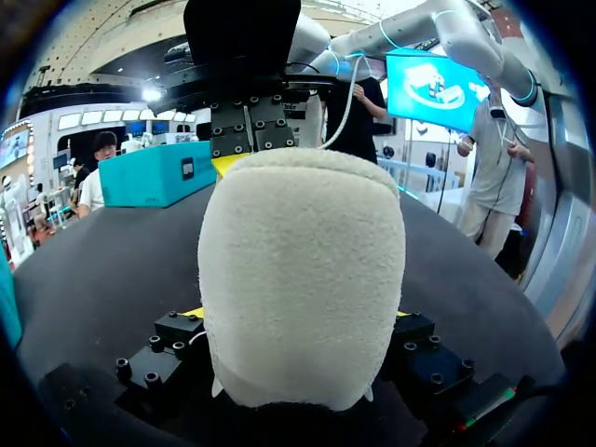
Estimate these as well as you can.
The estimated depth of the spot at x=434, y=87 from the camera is 90.6 centimetres.
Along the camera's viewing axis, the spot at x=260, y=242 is 4.5 centimetres out.
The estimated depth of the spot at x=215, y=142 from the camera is 9.2 centimetres.
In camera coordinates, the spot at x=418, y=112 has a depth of 106.7 centimetres.
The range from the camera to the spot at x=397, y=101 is 111.6 centimetres.
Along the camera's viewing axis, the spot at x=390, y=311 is 4.8 centimetres out.
